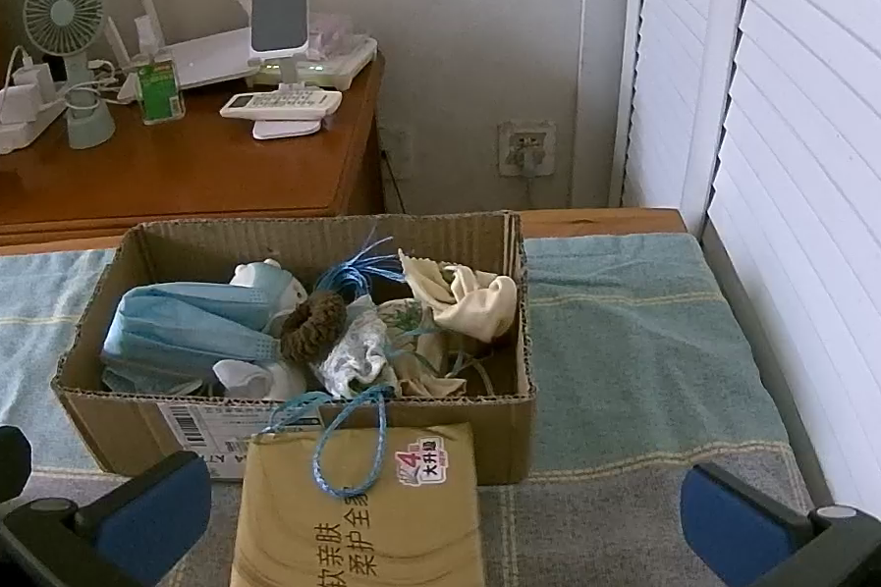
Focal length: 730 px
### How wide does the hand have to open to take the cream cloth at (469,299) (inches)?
For the cream cloth at (469,299), the width is 1.3 inches.

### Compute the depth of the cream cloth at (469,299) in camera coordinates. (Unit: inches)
The range from the camera to the cream cloth at (469,299) is 13.6 inches.

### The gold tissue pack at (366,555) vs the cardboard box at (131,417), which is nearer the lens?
Measured from the camera, the closer of the gold tissue pack at (366,555) and the cardboard box at (131,417) is the gold tissue pack.

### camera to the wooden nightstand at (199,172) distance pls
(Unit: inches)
The estimated depth of the wooden nightstand at (199,172) from the camera is 28.0 inches.

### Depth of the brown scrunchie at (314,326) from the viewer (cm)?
In camera coordinates, the brown scrunchie at (314,326) has a depth of 33.8 centimeters.

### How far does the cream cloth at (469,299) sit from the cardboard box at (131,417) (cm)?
The distance of the cardboard box at (131,417) from the cream cloth at (469,299) is about 16.9 centimeters.

